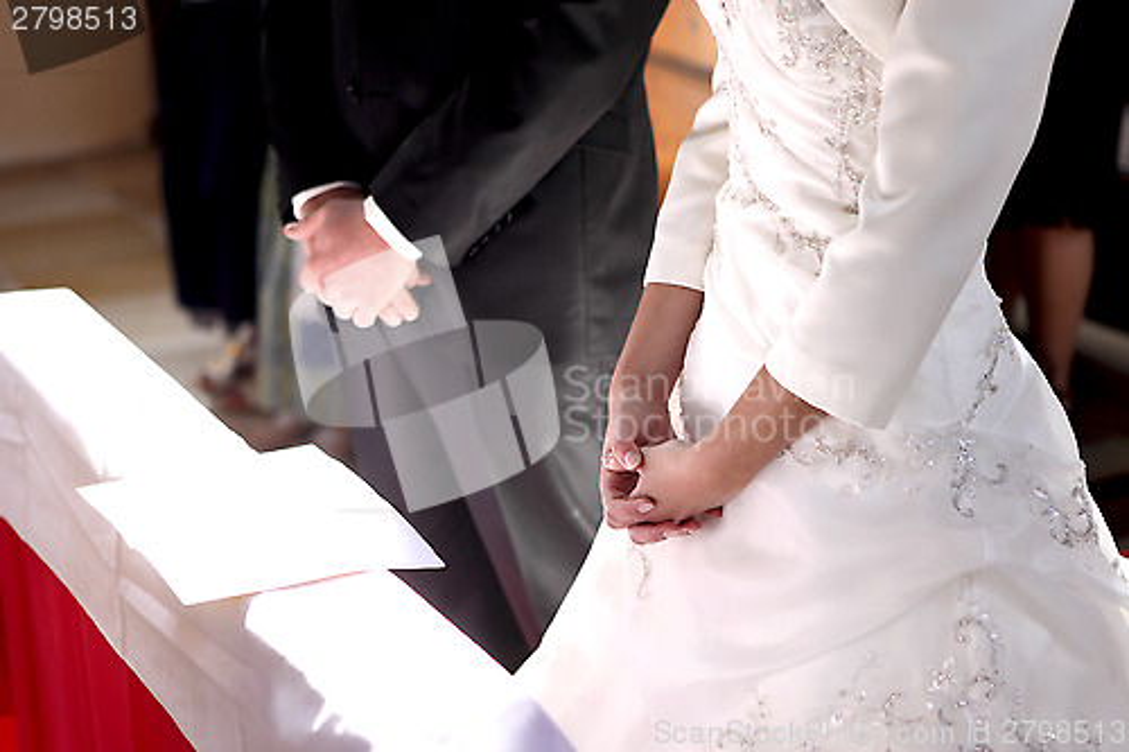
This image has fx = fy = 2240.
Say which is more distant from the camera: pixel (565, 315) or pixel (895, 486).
Pixel (565, 315).
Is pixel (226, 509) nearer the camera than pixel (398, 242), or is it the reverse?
Pixel (226, 509).
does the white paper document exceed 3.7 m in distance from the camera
No.
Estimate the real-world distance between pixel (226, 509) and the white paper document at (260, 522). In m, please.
0.04 m.
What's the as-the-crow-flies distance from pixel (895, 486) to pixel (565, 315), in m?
0.83 m.
